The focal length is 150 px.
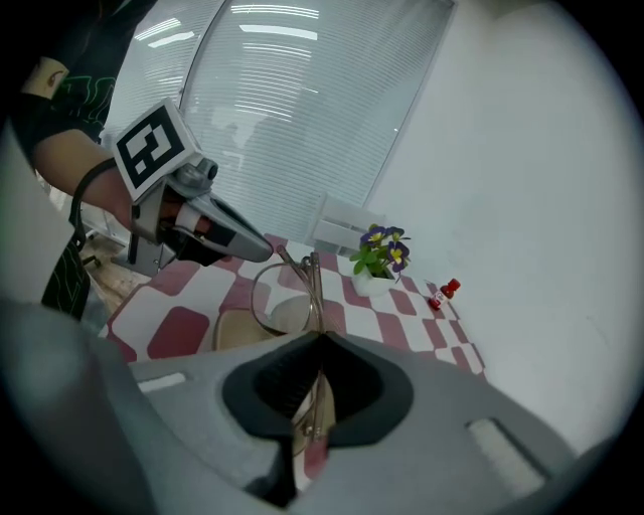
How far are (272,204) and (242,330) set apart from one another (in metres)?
0.694

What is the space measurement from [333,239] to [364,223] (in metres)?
0.186

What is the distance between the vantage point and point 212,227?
0.121 metres

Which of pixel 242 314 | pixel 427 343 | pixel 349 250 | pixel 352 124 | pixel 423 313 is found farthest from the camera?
pixel 349 250

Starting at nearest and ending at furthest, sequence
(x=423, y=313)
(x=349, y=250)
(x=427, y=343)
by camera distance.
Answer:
(x=427, y=343) < (x=423, y=313) < (x=349, y=250)

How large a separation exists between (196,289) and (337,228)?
2.189ft

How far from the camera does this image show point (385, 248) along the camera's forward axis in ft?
0.820

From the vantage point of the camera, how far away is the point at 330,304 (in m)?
0.277

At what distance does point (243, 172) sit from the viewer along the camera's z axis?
24.23 inches

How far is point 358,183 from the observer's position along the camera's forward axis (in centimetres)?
68.4

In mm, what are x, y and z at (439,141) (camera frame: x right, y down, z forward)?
(552, -555, 510)

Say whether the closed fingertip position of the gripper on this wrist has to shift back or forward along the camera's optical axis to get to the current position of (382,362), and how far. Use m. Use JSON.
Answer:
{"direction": "back", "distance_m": 0.045}

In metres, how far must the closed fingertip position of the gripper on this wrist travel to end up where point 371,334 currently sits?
0.194

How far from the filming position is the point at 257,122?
0.500 meters

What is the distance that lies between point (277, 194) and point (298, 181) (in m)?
0.122

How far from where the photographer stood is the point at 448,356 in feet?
0.829

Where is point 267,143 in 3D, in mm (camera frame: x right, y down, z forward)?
(-248, -507, 557)

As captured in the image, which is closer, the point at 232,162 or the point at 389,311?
the point at 389,311

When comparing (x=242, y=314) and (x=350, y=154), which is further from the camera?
(x=350, y=154)

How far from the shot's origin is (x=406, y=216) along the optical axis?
2.425 ft

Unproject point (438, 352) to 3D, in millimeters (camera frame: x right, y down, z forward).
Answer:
(255, 211, 257)

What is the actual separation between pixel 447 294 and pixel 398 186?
0.553 m

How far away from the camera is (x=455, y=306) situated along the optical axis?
42.2 centimetres

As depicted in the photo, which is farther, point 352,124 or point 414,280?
point 352,124

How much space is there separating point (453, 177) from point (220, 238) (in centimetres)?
84.0

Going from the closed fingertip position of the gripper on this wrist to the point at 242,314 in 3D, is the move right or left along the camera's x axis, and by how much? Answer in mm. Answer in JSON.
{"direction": "left", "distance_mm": 85}

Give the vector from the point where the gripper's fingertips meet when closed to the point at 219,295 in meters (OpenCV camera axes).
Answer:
(-0.153, 0.005, 0.099)
